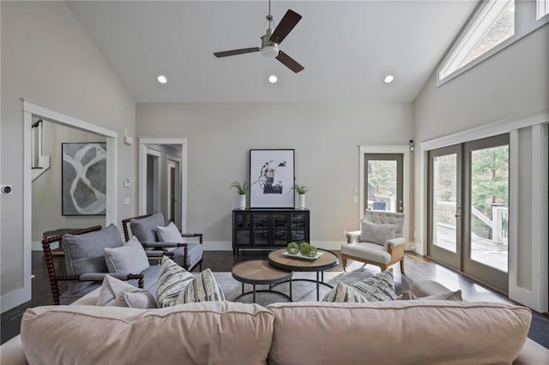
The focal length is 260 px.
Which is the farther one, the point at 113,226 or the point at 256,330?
the point at 113,226

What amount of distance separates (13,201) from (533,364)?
4.31m

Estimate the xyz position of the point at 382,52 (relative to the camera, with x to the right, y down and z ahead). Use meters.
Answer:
(1.77, -2.14, 4.26)

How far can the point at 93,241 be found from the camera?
2.44 m

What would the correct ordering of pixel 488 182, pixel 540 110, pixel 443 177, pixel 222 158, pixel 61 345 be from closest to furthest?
pixel 61 345 → pixel 540 110 → pixel 488 182 → pixel 443 177 → pixel 222 158

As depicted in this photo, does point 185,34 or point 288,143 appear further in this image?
point 288,143

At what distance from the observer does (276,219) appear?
4.86 meters

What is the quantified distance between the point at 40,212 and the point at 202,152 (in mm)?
3472

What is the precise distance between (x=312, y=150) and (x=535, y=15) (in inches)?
134

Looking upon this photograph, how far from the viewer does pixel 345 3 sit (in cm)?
365

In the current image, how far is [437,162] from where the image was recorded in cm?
463

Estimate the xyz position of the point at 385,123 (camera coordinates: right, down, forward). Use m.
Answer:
(2.24, -1.19, 5.22)

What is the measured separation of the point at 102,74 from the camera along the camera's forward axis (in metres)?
4.30

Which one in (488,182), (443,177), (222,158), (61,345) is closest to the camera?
(61,345)

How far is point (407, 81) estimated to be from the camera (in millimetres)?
4754

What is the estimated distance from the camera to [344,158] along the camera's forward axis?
17.2 ft

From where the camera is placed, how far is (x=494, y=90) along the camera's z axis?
3.29 m

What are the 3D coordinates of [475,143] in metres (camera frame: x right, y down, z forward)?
(2.86, -0.56, 3.68)

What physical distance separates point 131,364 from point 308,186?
454 cm

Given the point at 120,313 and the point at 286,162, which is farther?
the point at 286,162

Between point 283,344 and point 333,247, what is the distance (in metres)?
4.50

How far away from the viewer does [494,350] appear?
926 millimetres

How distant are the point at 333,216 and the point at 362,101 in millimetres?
2381
